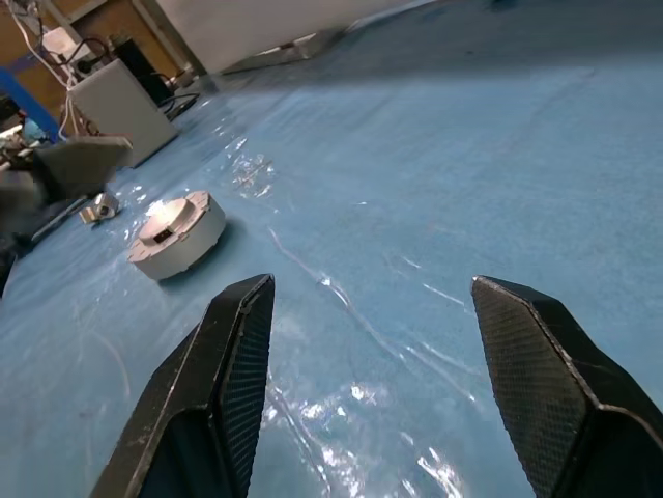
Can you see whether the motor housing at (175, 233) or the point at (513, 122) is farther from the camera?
The motor housing at (175, 233), I'd say.
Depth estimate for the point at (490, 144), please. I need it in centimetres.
Approximately 25.3 centimetres.
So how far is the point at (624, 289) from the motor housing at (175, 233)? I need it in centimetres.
Just about 29.1 centimetres.
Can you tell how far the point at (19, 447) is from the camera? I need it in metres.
It's about 0.273 metres away.
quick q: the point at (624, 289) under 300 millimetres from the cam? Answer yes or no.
yes
